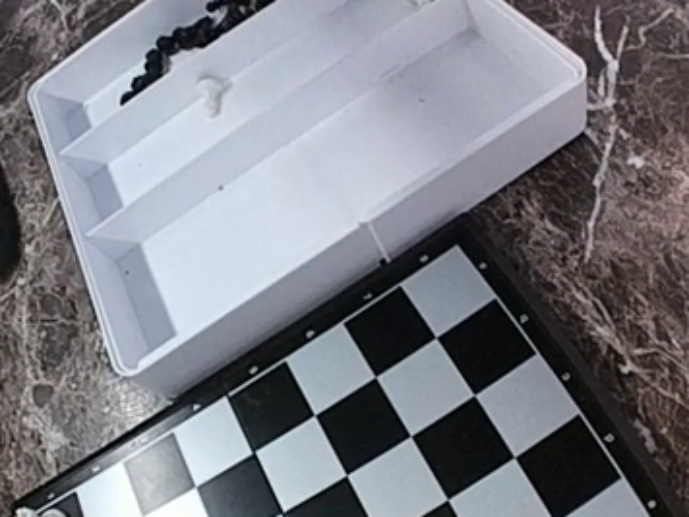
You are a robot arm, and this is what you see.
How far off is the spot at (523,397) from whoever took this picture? about 26.4 cm
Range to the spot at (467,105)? about 35.6 cm
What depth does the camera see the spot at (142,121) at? about 41.4 cm
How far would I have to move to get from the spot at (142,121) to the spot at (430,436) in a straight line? about 27.6 cm
